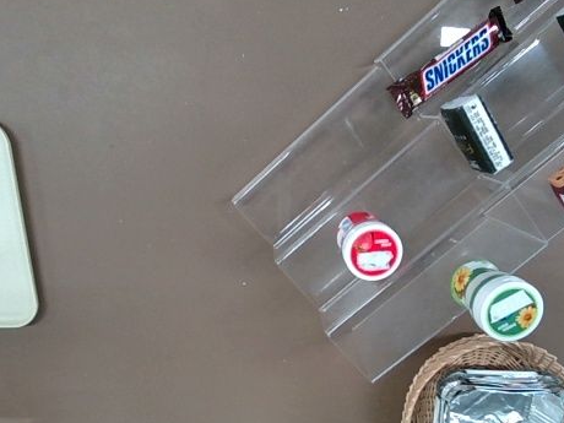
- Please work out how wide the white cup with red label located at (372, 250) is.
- 4.7 cm
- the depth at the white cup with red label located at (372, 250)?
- 39.6 cm
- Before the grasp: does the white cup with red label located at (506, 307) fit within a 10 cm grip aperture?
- yes
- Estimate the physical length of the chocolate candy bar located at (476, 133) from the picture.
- 7.8 cm
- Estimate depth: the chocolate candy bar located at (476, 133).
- 43.8 cm
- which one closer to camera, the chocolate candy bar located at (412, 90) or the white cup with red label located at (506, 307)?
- the white cup with red label
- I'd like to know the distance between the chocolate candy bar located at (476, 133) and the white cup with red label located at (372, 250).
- 15.3 cm
